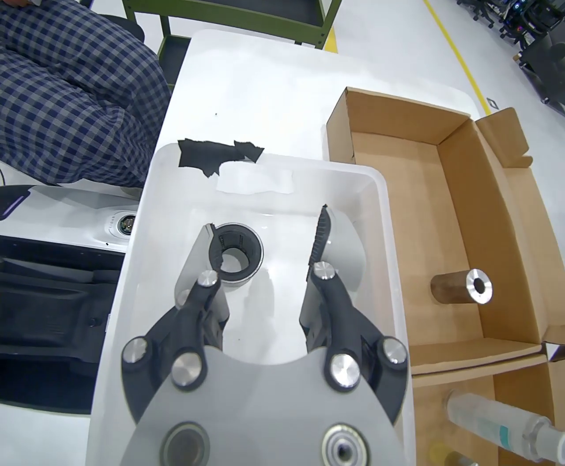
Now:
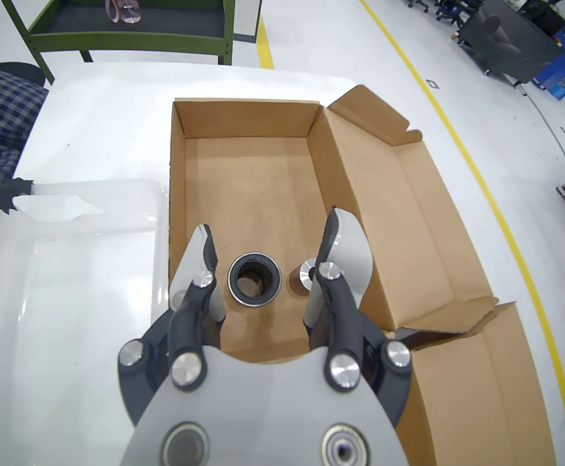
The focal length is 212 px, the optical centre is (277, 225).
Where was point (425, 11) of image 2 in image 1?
[490, 26]
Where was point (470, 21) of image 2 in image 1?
[535, 45]
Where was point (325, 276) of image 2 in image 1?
on the gripper
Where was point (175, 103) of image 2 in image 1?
[346, 92]
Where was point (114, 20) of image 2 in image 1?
out of view
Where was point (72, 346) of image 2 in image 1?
[235, 321]
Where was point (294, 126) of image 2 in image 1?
[433, 133]
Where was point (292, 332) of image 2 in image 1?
[435, 336]
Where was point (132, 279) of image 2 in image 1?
[291, 262]
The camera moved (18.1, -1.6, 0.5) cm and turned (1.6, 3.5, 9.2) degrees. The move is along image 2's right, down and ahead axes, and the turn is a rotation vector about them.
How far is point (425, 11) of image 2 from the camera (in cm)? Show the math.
Match in image 1: (490, 26)
Lens distortion: too large to triangulate
Depth by eye ≈ 272.5 cm
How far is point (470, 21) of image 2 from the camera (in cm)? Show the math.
Match in image 1: (535, 45)
Lens distortion: too large to triangulate
Depth by eye ≈ 224.4 cm
